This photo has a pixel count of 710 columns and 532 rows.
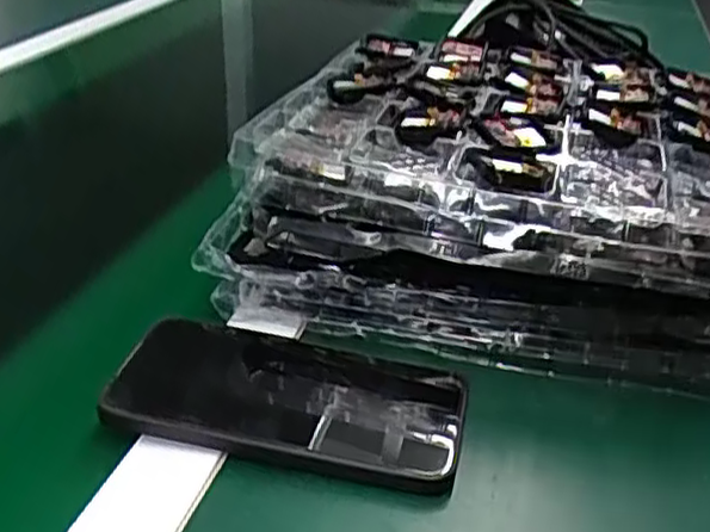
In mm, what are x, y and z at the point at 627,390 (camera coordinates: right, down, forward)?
(139, 64, 403)

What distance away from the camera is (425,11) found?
4.521 ft

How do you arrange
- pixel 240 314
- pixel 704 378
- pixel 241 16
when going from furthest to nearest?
pixel 241 16, pixel 240 314, pixel 704 378

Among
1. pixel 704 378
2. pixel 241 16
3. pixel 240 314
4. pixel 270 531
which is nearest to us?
pixel 270 531

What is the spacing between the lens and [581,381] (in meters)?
0.408

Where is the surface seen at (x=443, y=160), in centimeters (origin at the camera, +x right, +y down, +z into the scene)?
(4.8, -5.7, 43.0)

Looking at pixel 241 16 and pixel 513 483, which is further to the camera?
pixel 241 16

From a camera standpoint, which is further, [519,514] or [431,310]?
[431,310]

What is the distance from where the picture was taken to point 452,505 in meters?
0.334

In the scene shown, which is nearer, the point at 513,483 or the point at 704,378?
the point at 513,483

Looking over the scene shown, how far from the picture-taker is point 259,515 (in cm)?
32.9

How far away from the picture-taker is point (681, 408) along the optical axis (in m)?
0.397

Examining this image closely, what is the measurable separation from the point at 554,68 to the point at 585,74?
0.93 inches

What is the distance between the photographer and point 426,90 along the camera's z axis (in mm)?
503

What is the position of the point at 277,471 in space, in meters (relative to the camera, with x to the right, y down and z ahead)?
(-0.034, 0.090, 0.351)

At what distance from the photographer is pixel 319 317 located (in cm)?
43.1

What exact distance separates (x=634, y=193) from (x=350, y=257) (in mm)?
153

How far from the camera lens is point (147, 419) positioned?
1.164ft

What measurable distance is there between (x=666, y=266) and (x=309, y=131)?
0.696 ft

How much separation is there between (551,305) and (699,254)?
7.3 cm

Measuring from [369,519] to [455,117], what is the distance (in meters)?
0.239

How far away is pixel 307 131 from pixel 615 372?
8.59 inches

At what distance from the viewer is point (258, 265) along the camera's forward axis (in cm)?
42.7
